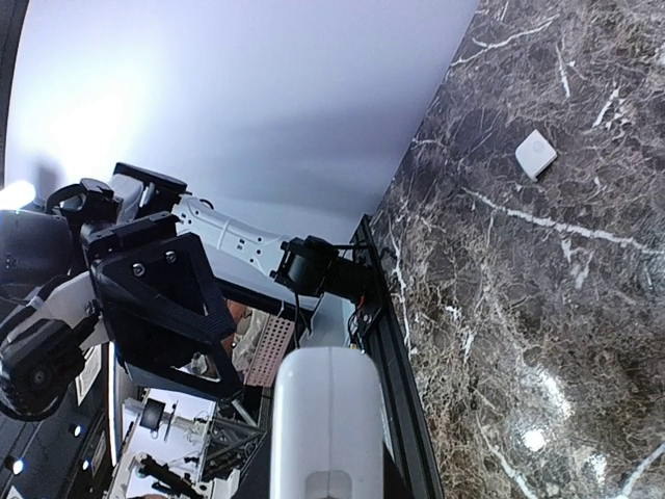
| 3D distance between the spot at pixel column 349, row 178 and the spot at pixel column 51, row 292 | 0.602 m. |
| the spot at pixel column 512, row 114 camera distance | 0.336 m. |
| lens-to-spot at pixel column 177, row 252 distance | 0.195 m. |
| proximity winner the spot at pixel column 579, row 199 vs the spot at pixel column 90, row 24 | The spot at pixel column 579, row 199. |
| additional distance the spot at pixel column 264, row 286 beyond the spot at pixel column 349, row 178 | 0.126 m. |
